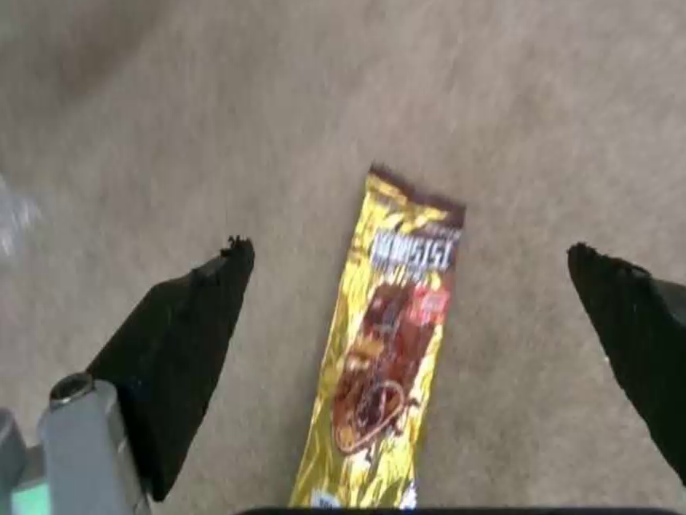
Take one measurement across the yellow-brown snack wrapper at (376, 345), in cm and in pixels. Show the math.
Physical size ≈ 7.0 cm
Endpoints: (328, 334), (437, 359)
Size in the image = √((437 - 328)² + (359 - 334)²) = 112 px
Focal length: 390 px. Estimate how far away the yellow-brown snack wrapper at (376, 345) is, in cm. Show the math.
Distance from the camera = focal length · physical size / size in the image = 390 · 7.0 / 112 = 24.4 cm
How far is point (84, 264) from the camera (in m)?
0.25
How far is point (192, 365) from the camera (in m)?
0.09
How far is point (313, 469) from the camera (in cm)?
21.1
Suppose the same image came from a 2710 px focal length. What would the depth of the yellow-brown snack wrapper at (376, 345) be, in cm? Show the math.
Distance from the camera = focal length · physical size / size in the image = 2710 · 7.0 / 112 = 169.4 cm
